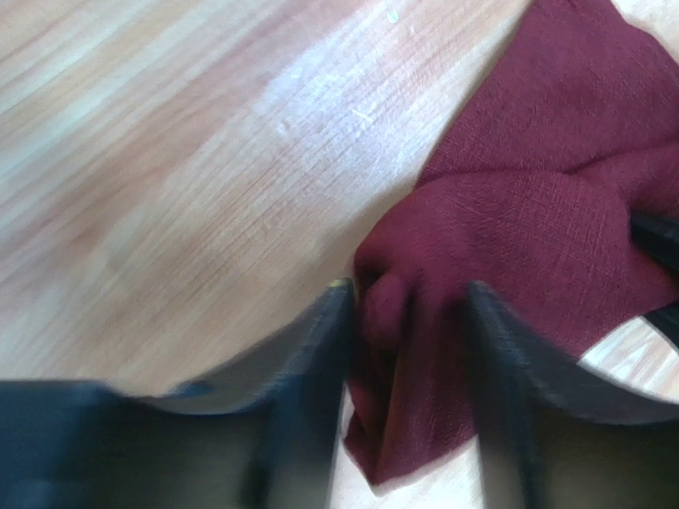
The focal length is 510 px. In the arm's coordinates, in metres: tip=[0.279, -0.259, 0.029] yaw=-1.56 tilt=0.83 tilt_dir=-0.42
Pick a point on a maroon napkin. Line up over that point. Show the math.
Maroon napkin: at (588, 136)
Where the gripper would land: (409, 294)
Error right in the picture ≈ 0.081 m
Error up in the picture ≈ 0.048 m
Picture right, in the arm's axes = (cos(yaw), sin(yaw)) = (cos(-1.56), sin(-1.56)) = (0.011, -1.000)
Picture up, in the arm's axes = (-sin(yaw), cos(yaw)) = (1.000, 0.011)
Move = error right × picture right + error up × picture up = 0.081 × (0.011, -1.000) + 0.048 × (1.000, 0.011) = (0.049, -0.080) m
Target = tip + move = (0.279, -0.259) + (0.049, -0.080) = (0.328, -0.339) m
Length of the move = √(0.049² + (-0.080)²) = 0.094 m
Already lined up (within 0.02 m)? 0.094 ≥ 0.02, so no
